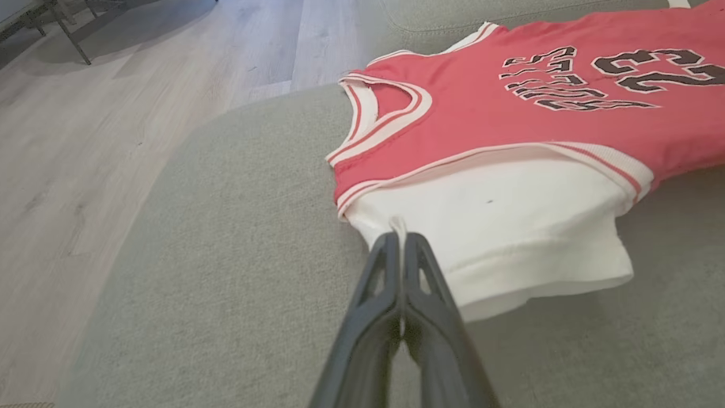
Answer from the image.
Tell me the distance from the viewpoint to the spot at pixel (410,120).
A: 26.9 cm
B: 13.3 cm
A
What's nearer the camera in this picture, the white sleeve at pixel (495,225) or the spot at pixel (231,95)?
A: the white sleeve at pixel (495,225)
B: the spot at pixel (231,95)
A
How far into the scene is the spot at pixel (20,380), counting from the camera?
A: 104.2 cm
B: 35.5 cm
C: 50.8 cm
D: 72.7 cm
D
Find the distance between the spot at pixel (299,9) and the camera.
A: 165.7 cm
B: 296.4 cm
C: 92.6 cm
A
So how far away from us is the spot at pixel (603,35) in this picture?
A: 31.2 cm
B: 133.2 cm
C: 64.5 cm
A
Distance of the spot at pixel (367,371) from the lens?
A: 4.1 cm
B: 10.8 cm
C: 6.6 cm
C
In this picture, how far from the camera is the spot at pixel (226,157)?
A: 34.6 cm
B: 115.9 cm
C: 18.9 cm
D: 63.3 cm
A
